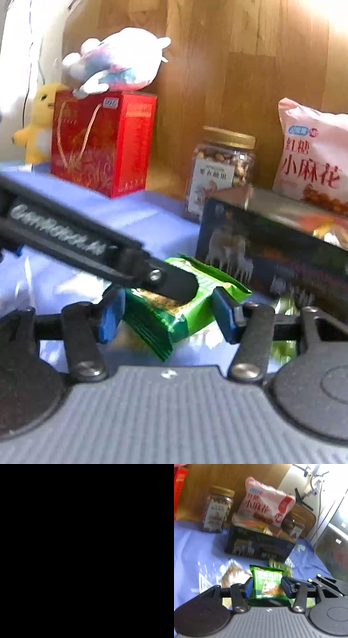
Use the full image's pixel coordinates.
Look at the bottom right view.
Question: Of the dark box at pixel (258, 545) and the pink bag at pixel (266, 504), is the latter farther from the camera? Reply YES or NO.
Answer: YES

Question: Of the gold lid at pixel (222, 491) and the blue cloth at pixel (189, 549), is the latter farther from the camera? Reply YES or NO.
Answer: NO

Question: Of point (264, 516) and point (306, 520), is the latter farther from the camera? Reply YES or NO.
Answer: YES

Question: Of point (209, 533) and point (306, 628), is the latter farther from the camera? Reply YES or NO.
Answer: NO

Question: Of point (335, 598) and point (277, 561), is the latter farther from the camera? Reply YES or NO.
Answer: YES

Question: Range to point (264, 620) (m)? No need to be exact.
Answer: 0.05 m

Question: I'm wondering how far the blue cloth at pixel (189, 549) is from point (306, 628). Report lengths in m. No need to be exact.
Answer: 0.26 m

